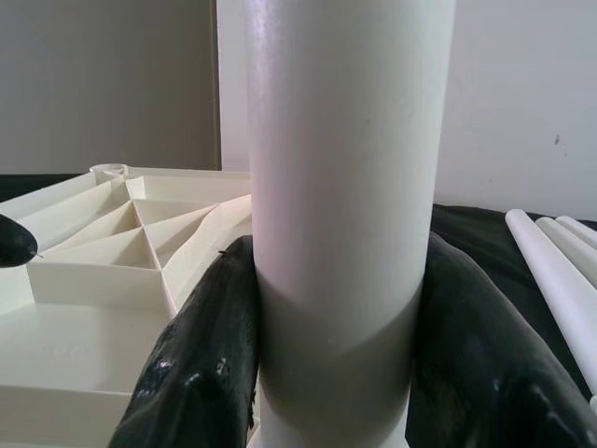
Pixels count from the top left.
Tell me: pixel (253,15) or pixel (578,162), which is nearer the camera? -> Going with pixel (253,15).
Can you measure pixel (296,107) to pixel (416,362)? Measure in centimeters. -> Looks like 5.2 centimeters.
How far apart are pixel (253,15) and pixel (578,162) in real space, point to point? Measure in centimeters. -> My estimate is 56.1 centimeters.
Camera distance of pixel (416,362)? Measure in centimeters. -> 7.2 centimeters or so.
